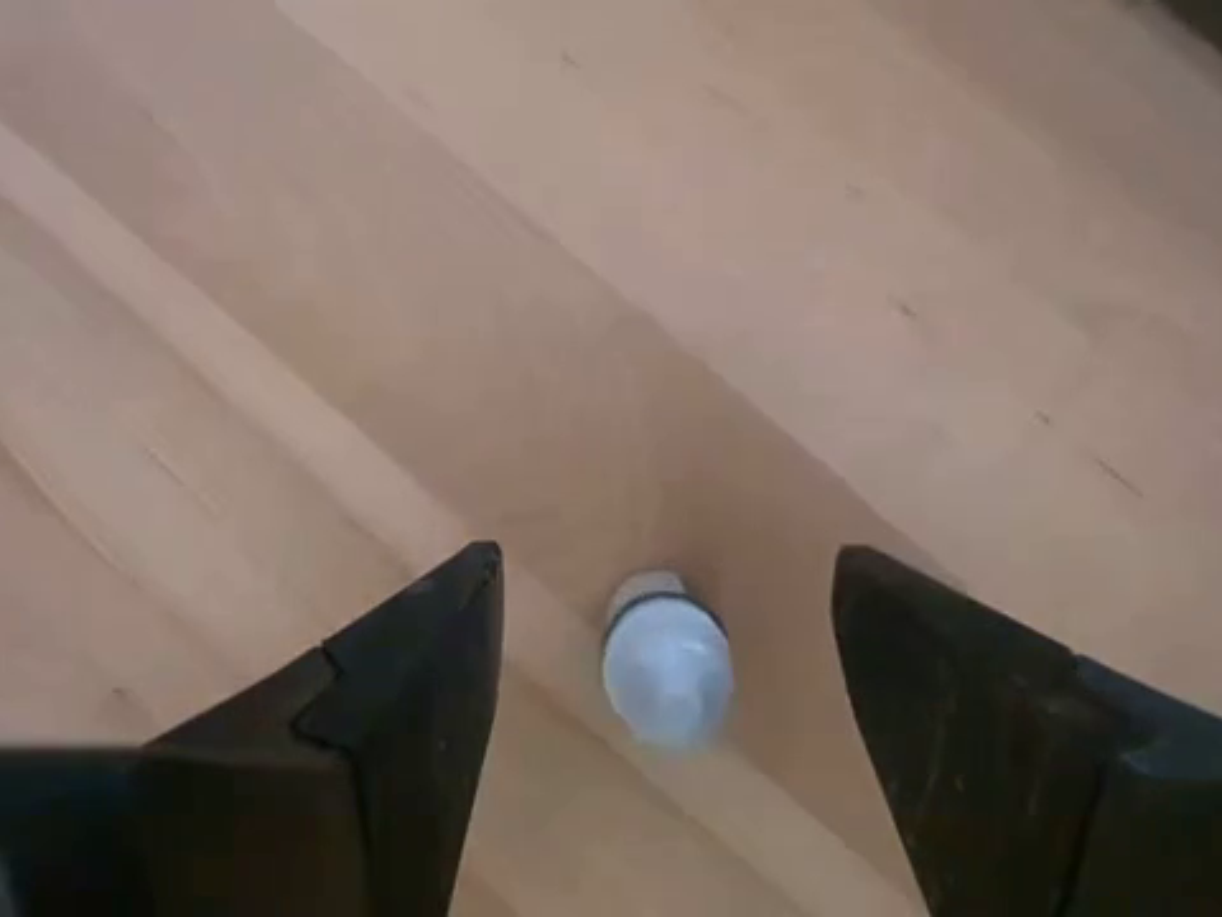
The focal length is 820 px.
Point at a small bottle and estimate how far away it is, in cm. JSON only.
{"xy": [665, 658], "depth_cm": 10.1}
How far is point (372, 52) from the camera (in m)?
0.14
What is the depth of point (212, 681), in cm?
13.7
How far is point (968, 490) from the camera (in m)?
0.13
